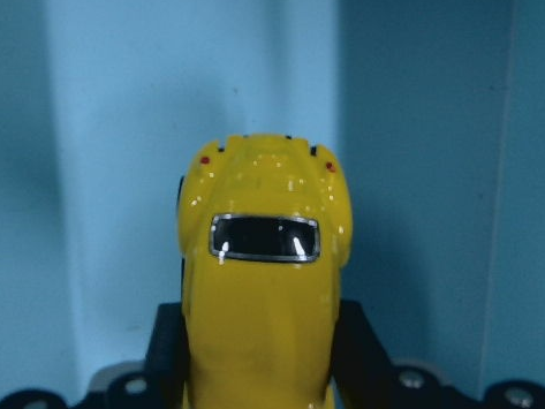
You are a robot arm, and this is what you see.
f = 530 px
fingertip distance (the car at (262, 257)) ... 1.6 inches
